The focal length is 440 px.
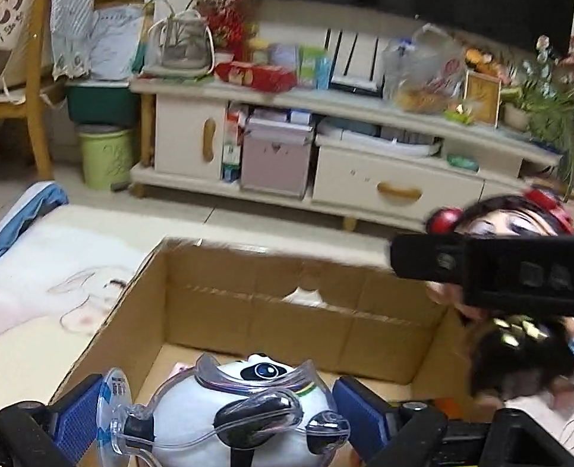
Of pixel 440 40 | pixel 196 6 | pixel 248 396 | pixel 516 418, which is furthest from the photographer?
pixel 196 6

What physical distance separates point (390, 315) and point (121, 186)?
137.7 centimetres

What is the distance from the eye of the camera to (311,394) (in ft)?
0.42

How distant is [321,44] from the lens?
1438mm

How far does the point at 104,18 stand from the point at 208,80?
50.4cm

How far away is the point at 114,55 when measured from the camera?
4.564 feet

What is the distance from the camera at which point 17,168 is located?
5.203 feet

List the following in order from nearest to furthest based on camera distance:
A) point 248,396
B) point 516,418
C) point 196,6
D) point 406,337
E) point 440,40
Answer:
point 516,418 → point 248,396 → point 406,337 → point 440,40 → point 196,6

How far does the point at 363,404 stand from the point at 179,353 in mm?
245

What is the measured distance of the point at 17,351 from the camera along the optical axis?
321mm

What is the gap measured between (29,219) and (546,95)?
5.035 feet

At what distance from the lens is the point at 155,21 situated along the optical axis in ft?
4.52

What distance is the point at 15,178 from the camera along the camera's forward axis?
1.52 meters

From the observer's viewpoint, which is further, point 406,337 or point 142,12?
point 142,12

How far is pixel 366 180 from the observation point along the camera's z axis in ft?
4.36

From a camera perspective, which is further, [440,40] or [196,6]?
[196,6]

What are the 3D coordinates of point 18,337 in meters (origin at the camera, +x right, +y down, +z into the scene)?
(-0.236, 0.088, 0.336)

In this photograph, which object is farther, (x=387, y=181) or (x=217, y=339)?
(x=387, y=181)

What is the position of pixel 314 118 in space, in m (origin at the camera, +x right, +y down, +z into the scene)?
(0.089, -0.348, 1.328)

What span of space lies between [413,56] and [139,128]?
922 mm

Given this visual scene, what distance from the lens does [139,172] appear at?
1418mm

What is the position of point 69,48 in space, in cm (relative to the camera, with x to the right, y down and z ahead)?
(-65.8, -60.4, 120.7)

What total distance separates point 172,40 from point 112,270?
1.12 m
